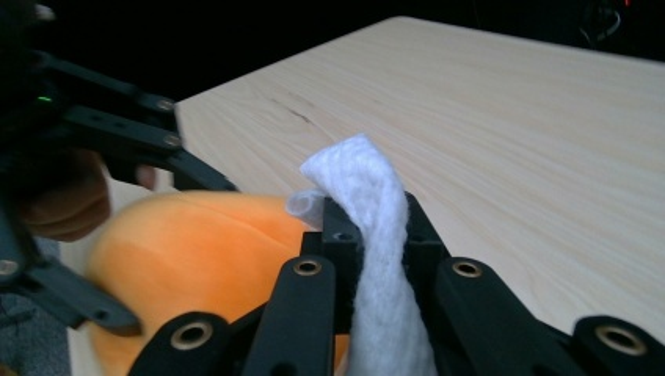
nearest to cam (the plush at (195, 259)|pixel (214, 102)): the plush at (195, 259)
pixel (35, 220) camera depth: 16 cm
the wipe at (377, 259) distance from lens: 8 cm
viewer distance to pixel (629, 182): 25 cm
extra camera distance pixel (482, 140) compared to pixel (468, 242): 8 cm
depth to pixel (218, 251): 10 cm
